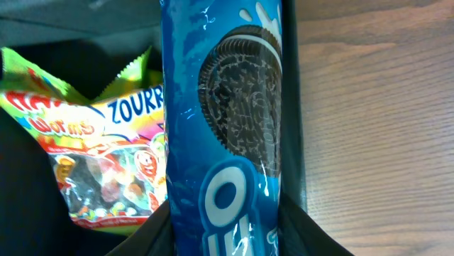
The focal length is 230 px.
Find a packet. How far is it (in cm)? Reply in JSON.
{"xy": [100, 138], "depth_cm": 14.3}
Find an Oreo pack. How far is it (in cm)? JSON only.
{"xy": [223, 41], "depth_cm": 6.5}
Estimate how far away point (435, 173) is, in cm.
18.2
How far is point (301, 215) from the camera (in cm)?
7.2
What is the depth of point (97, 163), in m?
0.16
